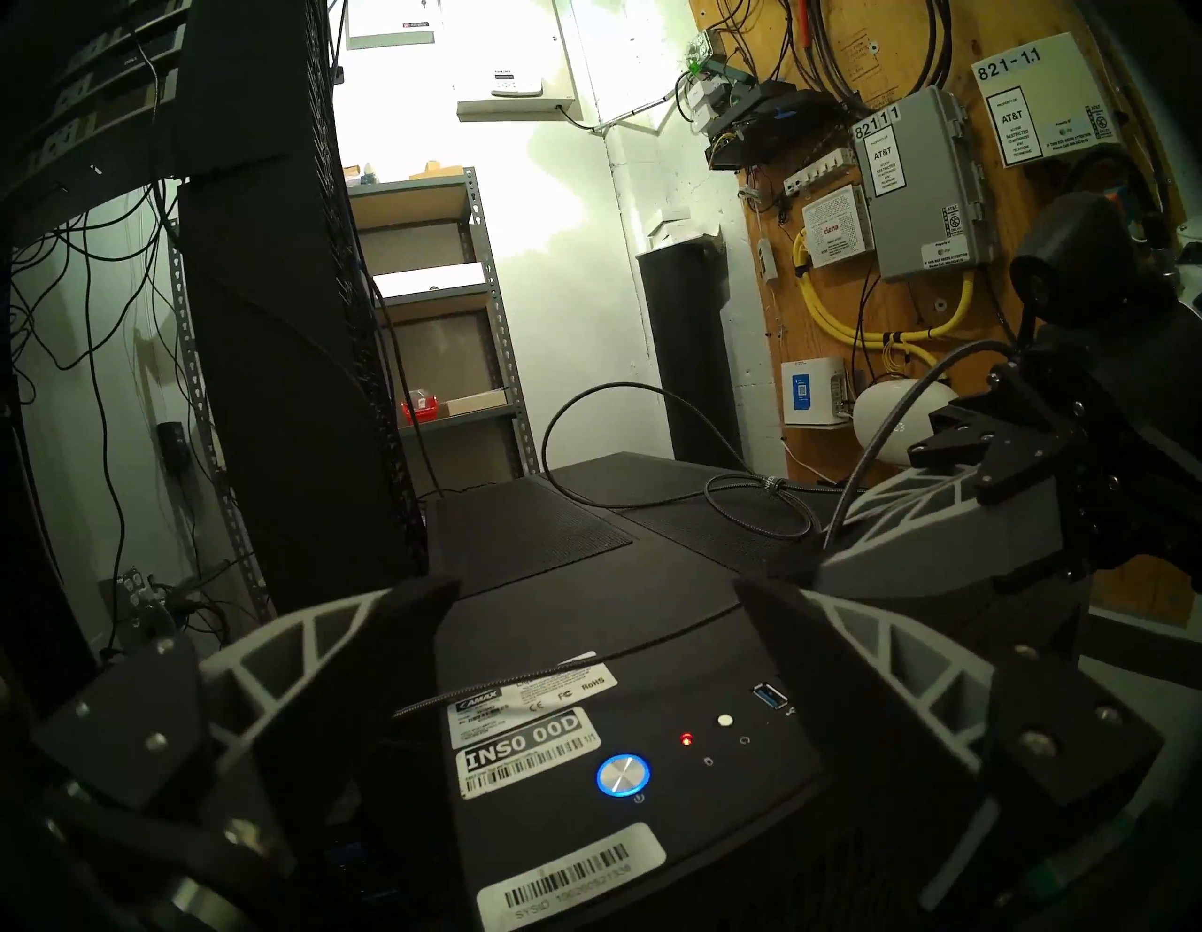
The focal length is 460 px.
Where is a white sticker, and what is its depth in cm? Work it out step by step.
Location: (486, 713)
Endpoints: (449, 727), (609, 670)
Span in pixels = √((609 - 449)² + (727 - 670)²) = 170 px
Physical span ≈ 7.1 cm
Distance = focal length × physical span / span in pixels = 460 × 7.1 / 170 = 19.2 cm
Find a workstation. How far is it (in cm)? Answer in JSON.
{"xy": [594, 664], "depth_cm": 20.2}
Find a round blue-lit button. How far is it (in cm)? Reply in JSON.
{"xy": [623, 774], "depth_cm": 13.9}
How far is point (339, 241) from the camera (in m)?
0.522
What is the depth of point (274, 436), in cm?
38.7
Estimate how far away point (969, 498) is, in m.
0.127
